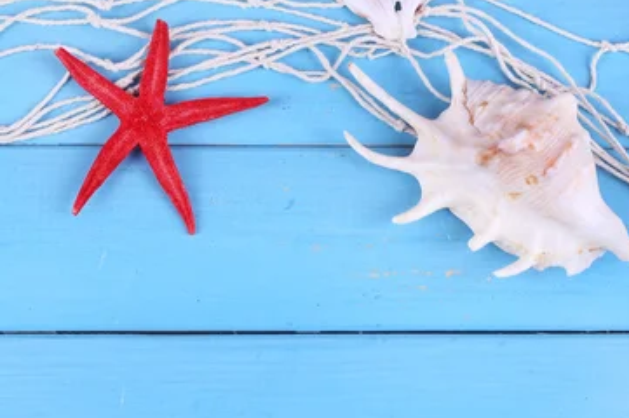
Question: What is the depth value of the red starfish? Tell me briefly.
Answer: I'd say 58.7 cm.

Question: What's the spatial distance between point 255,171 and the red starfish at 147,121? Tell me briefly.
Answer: approx 5.3 cm

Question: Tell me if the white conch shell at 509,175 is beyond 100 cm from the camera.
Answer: No.

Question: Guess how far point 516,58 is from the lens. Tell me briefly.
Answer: I'd say 62.1 cm.

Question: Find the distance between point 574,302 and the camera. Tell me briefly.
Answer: Looks like 61.1 cm.

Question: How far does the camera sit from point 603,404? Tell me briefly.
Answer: Roughly 60.7 cm.

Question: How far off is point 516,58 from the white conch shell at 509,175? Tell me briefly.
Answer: About 6.4 cm apart.

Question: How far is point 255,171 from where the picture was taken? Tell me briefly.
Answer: 60.9 cm, roughly.

